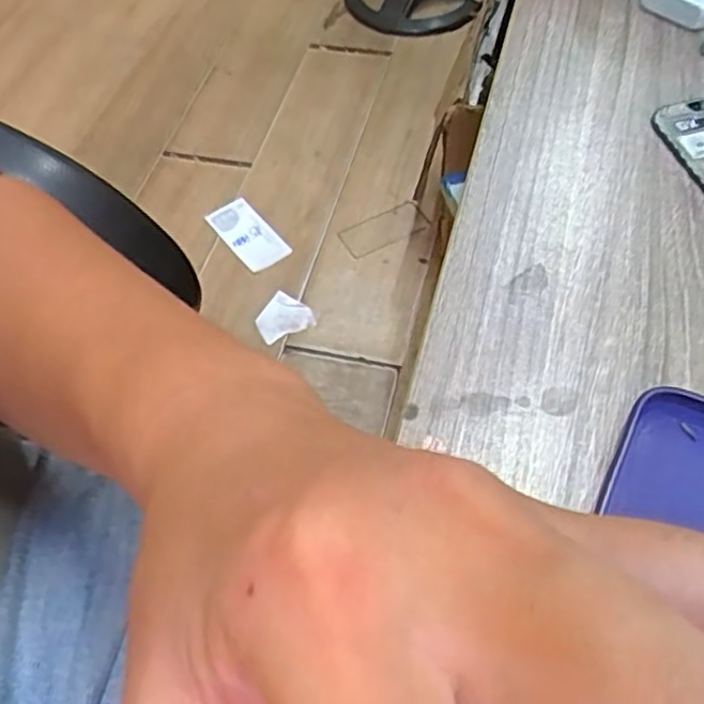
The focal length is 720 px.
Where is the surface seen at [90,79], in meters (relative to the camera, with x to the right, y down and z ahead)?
(-0.551, -0.575, 1.496)

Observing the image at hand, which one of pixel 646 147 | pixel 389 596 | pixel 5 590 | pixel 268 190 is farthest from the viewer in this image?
pixel 268 190

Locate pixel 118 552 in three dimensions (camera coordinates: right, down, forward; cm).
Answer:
(-11.4, 9.7, 35.2)

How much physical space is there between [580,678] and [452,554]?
0.082ft

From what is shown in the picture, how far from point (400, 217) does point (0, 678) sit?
1028mm

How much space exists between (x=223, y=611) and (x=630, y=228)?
0.665ft

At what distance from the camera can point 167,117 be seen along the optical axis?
1460 mm

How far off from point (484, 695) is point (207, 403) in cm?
10.4

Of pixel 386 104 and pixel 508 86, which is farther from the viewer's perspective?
pixel 386 104

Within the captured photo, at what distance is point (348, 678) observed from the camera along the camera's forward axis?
99 millimetres

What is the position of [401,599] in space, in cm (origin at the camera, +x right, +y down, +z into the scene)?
(0.7, 3.6, 10.6)

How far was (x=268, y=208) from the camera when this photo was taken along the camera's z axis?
49.74 inches

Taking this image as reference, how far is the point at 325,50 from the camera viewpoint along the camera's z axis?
4.884ft

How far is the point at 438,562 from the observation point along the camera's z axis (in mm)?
109

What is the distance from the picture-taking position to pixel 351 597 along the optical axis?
0.103 metres

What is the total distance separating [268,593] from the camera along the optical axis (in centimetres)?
10.7

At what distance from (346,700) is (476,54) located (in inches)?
40.78

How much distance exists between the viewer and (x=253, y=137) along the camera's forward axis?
1.423 metres

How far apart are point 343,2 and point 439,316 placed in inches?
60.94

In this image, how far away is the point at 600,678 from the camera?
0.294 feet

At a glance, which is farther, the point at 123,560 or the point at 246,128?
the point at 246,128

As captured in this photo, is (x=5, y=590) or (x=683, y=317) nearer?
(x=683, y=317)

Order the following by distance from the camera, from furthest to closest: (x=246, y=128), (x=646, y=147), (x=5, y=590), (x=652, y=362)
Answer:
(x=246, y=128), (x=5, y=590), (x=646, y=147), (x=652, y=362)
